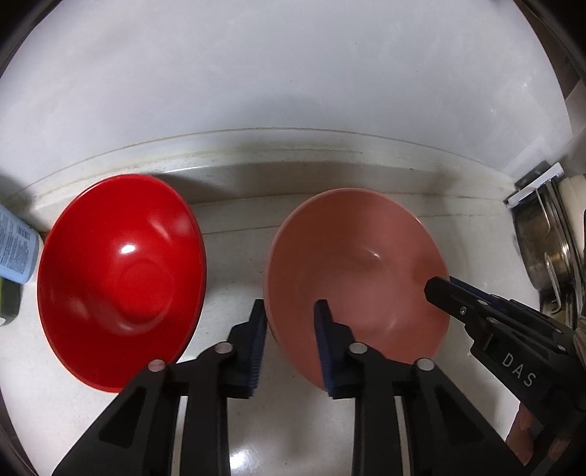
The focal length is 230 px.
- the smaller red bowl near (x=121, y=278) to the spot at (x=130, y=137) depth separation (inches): 0.8
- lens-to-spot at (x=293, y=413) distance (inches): 5.1
